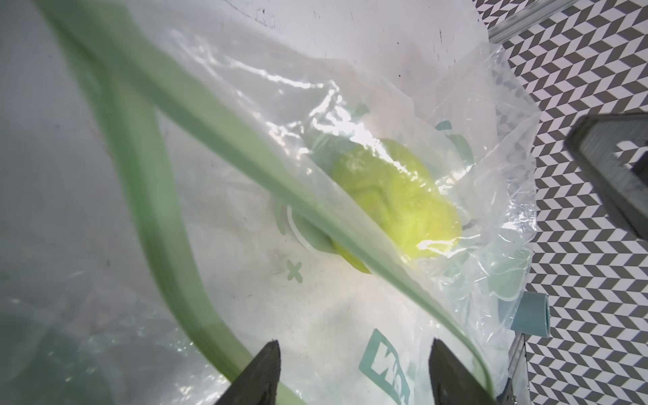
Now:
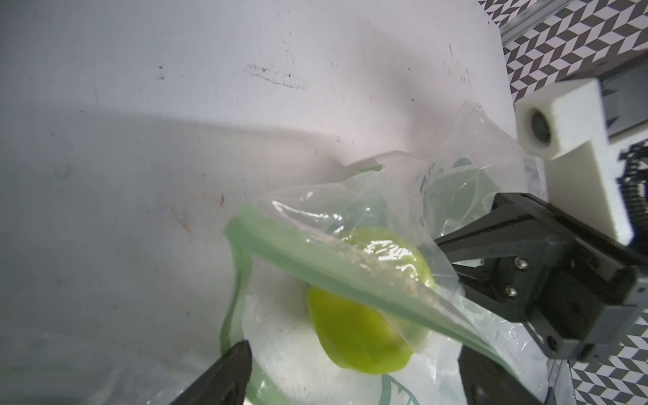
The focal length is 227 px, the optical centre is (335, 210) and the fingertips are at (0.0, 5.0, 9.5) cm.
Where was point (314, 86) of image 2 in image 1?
[292, 33]
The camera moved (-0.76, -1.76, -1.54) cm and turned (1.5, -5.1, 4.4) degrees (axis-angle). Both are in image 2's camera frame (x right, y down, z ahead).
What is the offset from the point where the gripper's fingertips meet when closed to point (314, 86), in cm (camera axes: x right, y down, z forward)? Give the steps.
Match in image 1: (292, 33)
Lens distortion: small
With the camera's turn undone = (292, 33) rotated by (-1.5, 5.1, -4.4) degrees = (301, 48)
Shift in y = 48 − 86 = -38 px
Pixels from centre = 48 − 210 = -162 px
Depth = (focal length × move down − pixels from centre × move ahead) ÷ shift = (227 × (-1.76) − (-162) × (-1.54)) ÷ (-38) = (-399.52 − 249.48) ÷ (-38) = -649 ÷ (-38) = 17.1 cm
Right of the camera ≈ -1.6 cm
Down from the camera ≈ -8.8 cm
Offset = (right, down, depth) − fingertips = (-1.6, -8.8, 17.1) − (0.0, 5.0, 9.5) = (-1.6, -13.8, 7.6) cm
Would the fingertips close on that exact spot? no
